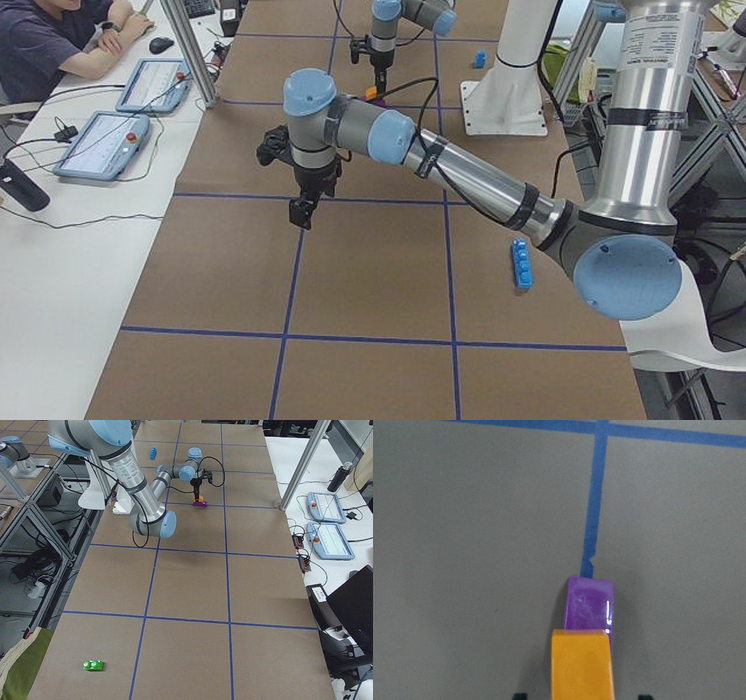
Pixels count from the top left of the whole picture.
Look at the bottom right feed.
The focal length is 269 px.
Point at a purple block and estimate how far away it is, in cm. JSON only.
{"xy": [589, 603], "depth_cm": 17.8}
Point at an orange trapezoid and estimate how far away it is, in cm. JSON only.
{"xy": [581, 665], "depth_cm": 14.7}
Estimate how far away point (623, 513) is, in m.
0.207
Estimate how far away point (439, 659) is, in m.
0.202
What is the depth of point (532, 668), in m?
0.200
